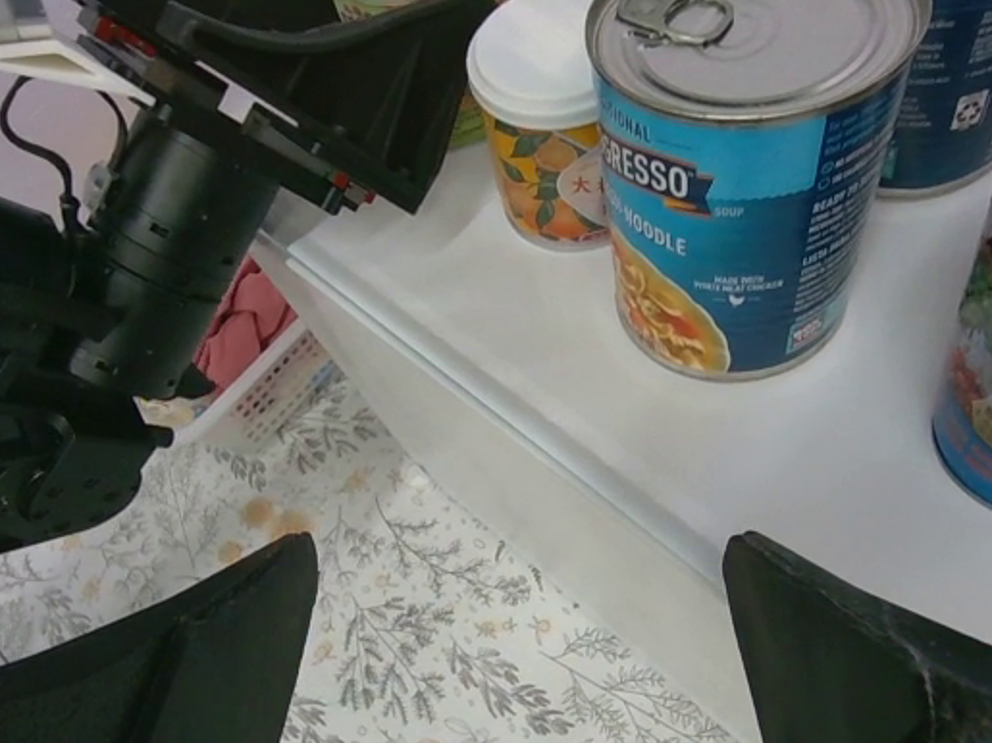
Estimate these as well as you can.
The blue can at column 973, row 56 — how far ahead of the fingertips along the approach axis?
Roughly 6 in.
Along the approach direction, how far must the gripper still advance to reach the soup can at column 752, row 95?
4 in along the approach axis.
For this frame, decide whether the end effector is aligned with the small jar at column 528, row 66 to within 0.2 in. Write 1 for yes and 0 for no.
0
Is the blue can at column 973, row 56 located at the right of the gripper, in this picture? Write 1 for yes and 0 for no.
1
Check whether the end effector's approach axis comes within 1 in of the soup can at column 752, row 95. Write 1 for yes and 0 for no.
0
